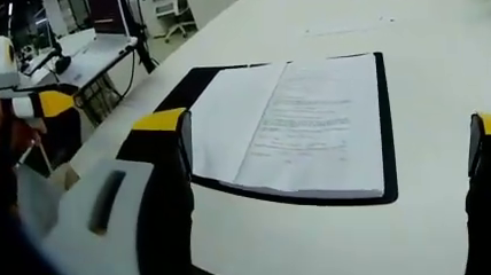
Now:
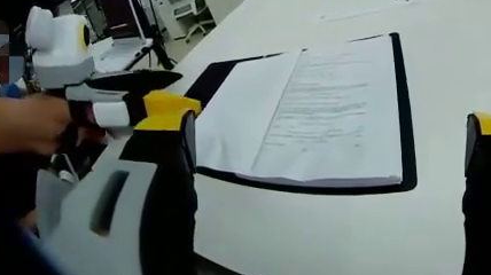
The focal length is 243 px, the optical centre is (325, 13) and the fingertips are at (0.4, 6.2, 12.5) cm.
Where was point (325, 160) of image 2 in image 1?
[309, 172]
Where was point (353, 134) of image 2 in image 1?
[337, 148]
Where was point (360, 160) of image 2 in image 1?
[343, 173]
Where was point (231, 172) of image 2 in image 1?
[215, 179]
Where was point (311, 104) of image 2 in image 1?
[296, 117]
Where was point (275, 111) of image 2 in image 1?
[260, 122]
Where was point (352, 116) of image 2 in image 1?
[336, 131]
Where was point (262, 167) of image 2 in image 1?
[246, 176]
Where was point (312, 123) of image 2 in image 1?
[297, 135]
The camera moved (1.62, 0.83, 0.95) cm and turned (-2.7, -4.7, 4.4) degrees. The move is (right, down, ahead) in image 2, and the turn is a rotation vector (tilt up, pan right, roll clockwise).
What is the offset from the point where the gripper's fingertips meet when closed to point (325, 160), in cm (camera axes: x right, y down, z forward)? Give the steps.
Match in image 1: (309, 172)
Lens distortion: significant, but it mostly cancels in the depth
With the camera's turn undone = (309, 172) rotated by (2.7, 4.7, -4.4) degrees = (341, 156)
Disparity in x = 341 - 325 = 16 px
Pixels from centre = 341 - 325 = 16 px
Depth = (focal length × move right - pixels from centre × move ahead) / disparity = (243 × 1.62 - 16 × 0.95) / 16 = (393.66 - 15.2) / 16 = 378.46 / 16 = 23.7 cm
Right of the camera ≈ -0.1 cm
Down from the camera ≈ 16.6 cm
From the fingertips = (right, down, depth) - fingertips = (-0.1, 16.6, 23.7) - (0.4, 6.2, 12.5) = (-0.5, 10.4, 11.2) cm
Would closing now pinch that exact spot? no
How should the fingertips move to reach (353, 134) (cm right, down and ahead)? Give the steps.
Match in image 1: (337, 148)
Lens distortion: significant, but it mostly cancels in the depth
With the camera's turn undone = (337, 148) rotated by (2.7, 4.7, -4.4) degrees = (366, 132)
Disparity in x = 366 - 353 = 13 px
Pixels from centre = 366 - 325 = 41 px
Depth = (focal length × move right - pixels from centre × move ahead) / disparity = (243 × 1.62 - 41 × 0.95) / 13 = (393.66 - 38.95) / 13 = 354.71 / 13 = 27.3 cm
Right of the camera ≈ 3.5 cm
Down from the camera ≈ 15.0 cm
From the fingertips = (right, down, depth) - fingertips = (3.5, 15.0, 27.3) - (0.4, 6.2, 12.5) = (3.1, 8.8, 14.8) cm
Would closing now pinch that exact spot? no
